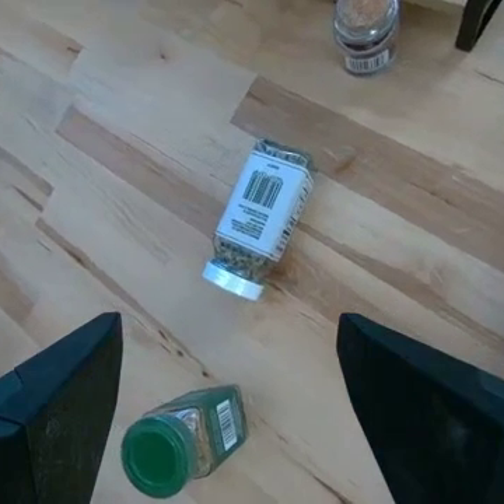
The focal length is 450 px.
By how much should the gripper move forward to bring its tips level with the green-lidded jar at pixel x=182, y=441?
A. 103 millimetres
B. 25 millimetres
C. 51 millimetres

A.

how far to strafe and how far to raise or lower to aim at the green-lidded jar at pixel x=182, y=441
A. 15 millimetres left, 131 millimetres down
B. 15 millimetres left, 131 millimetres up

A.

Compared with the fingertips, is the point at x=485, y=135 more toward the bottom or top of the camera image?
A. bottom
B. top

B.

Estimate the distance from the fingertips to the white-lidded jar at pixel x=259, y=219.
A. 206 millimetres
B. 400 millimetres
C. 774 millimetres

A.

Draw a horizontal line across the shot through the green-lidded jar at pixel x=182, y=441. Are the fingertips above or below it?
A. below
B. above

B.

